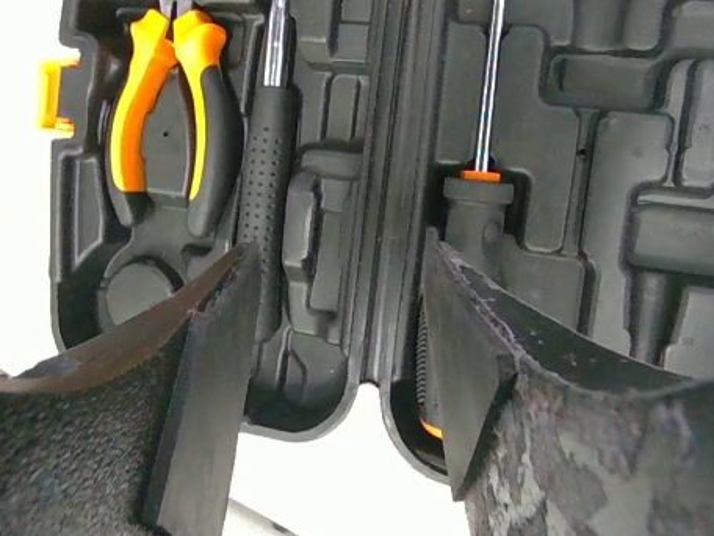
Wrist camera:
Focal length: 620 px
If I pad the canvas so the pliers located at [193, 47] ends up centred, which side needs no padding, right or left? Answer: right
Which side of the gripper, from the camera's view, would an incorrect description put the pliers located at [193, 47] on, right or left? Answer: right
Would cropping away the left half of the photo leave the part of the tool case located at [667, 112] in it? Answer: yes
